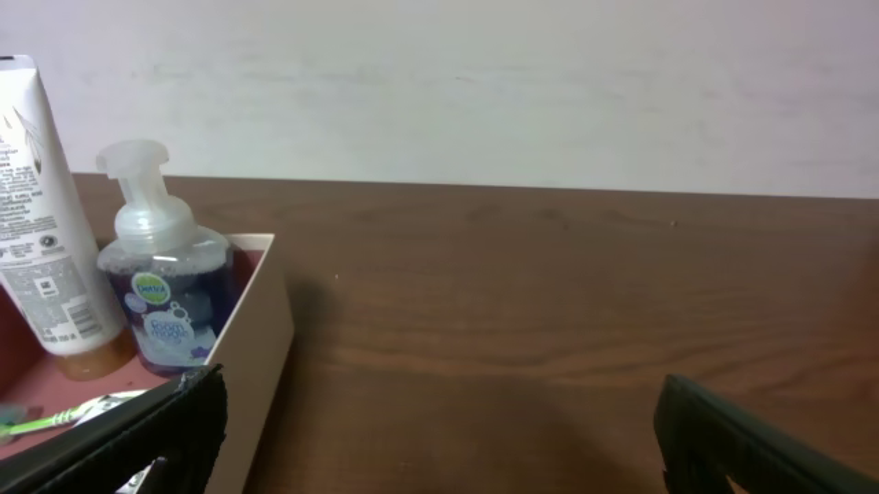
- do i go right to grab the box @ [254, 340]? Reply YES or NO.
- NO
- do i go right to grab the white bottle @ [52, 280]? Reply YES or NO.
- NO
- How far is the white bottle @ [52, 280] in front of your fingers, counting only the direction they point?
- About 16.4 cm
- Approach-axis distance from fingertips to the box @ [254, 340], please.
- About 14.5 cm
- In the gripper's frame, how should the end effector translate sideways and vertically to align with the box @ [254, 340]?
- Left by 10.9 cm; down by 9.1 cm
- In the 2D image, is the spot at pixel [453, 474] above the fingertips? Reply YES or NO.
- NO
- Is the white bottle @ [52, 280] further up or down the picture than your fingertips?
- Up
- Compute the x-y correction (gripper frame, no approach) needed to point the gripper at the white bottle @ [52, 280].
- Left by 23.6 cm; down by 6.1 cm
